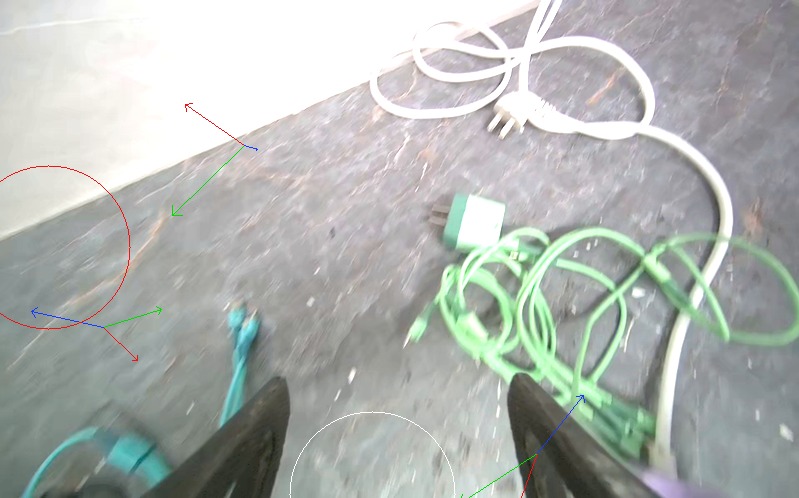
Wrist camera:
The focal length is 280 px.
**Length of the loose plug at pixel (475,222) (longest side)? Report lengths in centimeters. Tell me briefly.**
Roughly 6.7 centimetres at its longest.

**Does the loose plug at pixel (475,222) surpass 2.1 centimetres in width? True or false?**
true

